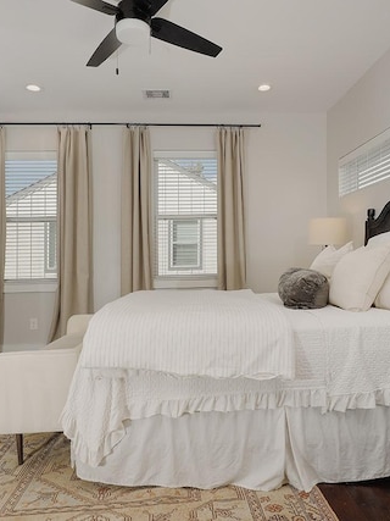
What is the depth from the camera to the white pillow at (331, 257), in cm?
278.9
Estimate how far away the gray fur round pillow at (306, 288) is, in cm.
216.2
